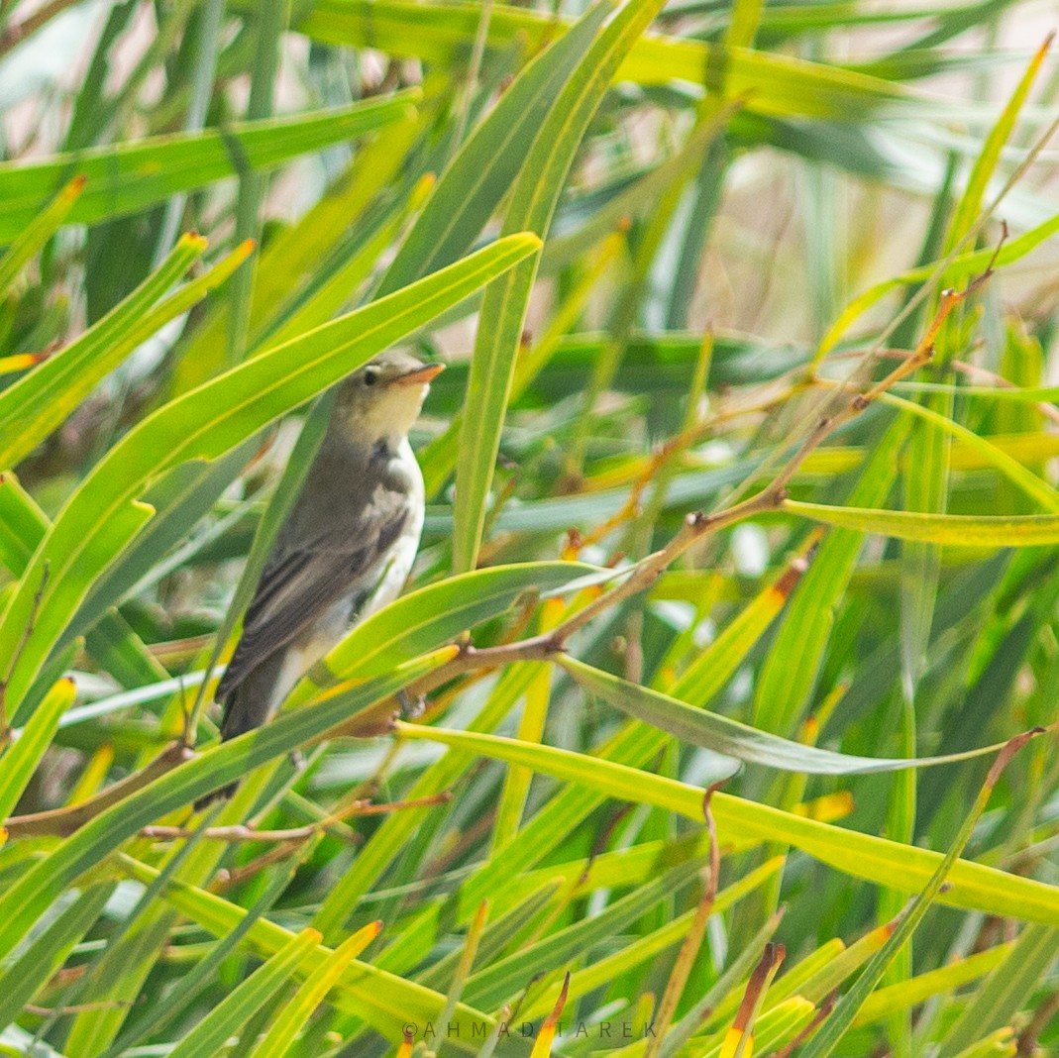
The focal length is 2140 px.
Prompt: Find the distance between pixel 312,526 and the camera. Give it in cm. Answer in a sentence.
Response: In camera coordinates, pixel 312,526 has a depth of 56 cm.

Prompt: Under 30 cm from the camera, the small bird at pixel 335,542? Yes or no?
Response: No

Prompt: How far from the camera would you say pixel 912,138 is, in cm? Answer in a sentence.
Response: The camera sees pixel 912,138 at a depth of 58 cm.

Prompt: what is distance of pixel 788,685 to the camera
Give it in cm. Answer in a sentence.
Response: Pixel 788,685 appears at a camera distance of 46 cm.

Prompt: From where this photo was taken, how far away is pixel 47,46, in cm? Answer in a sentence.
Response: Pixel 47,46 has a depth from the camera of 57 cm.

